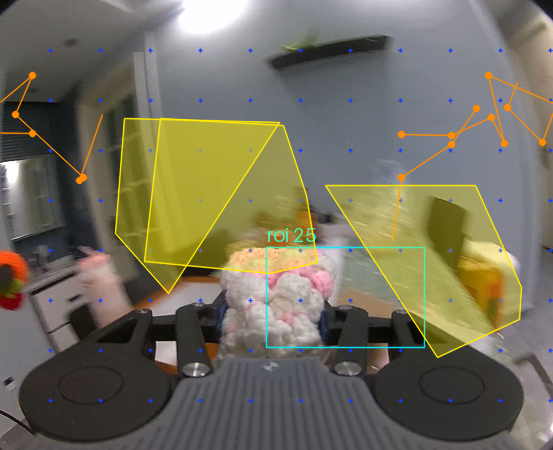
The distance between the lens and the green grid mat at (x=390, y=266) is sixty-seven centimetres.
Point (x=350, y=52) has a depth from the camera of ninety-six centimetres.
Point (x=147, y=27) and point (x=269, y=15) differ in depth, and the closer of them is point (x=269, y=15).
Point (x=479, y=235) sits one hundred one centimetres from the camera.
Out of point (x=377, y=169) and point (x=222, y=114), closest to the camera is point (x=377, y=169).
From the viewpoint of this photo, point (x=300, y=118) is one hundred fifteen centimetres away.
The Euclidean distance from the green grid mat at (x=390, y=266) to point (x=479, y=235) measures eighty-one centimetres.
